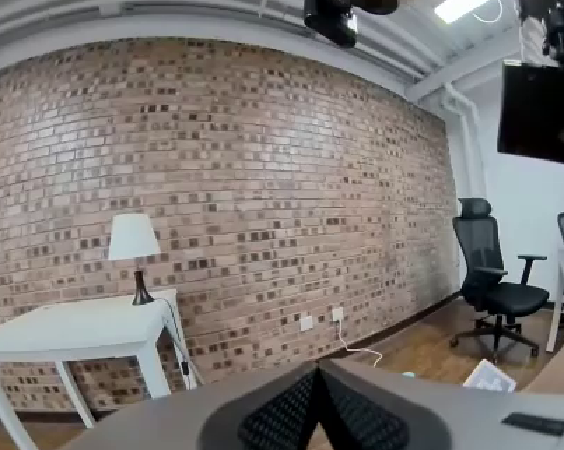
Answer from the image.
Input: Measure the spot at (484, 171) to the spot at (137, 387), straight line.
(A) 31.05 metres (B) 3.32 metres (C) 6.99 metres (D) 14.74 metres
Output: B
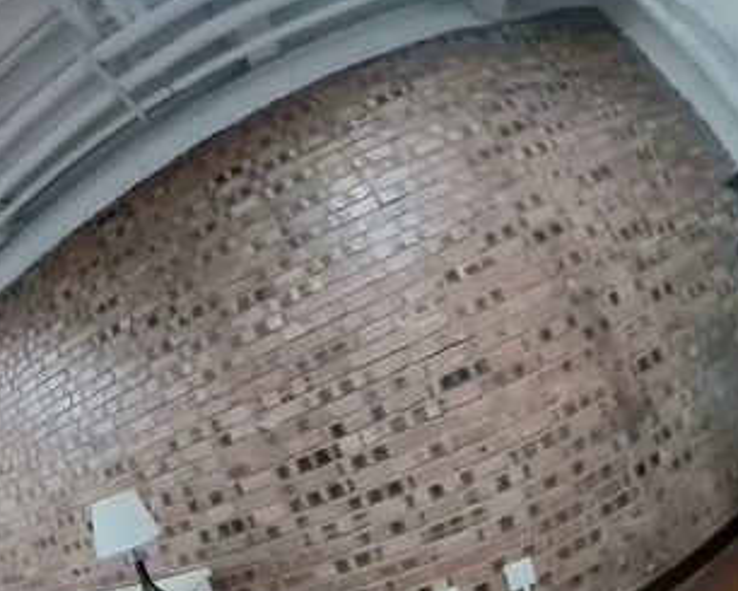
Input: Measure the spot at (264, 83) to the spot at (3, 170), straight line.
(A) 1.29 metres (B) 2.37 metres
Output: A
